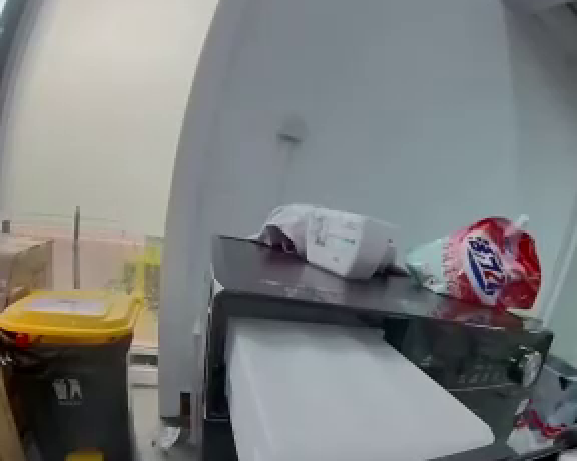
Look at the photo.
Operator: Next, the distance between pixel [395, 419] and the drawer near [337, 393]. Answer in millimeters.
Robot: About 40 millimeters.
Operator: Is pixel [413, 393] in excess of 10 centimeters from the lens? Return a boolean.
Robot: true
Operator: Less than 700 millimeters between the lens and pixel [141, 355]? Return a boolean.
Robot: false
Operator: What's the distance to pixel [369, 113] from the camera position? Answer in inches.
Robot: That's 47.7 inches.
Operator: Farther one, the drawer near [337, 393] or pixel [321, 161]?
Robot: Looks like pixel [321, 161].
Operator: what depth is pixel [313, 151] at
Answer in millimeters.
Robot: The camera is 1180 millimeters from pixel [313, 151].
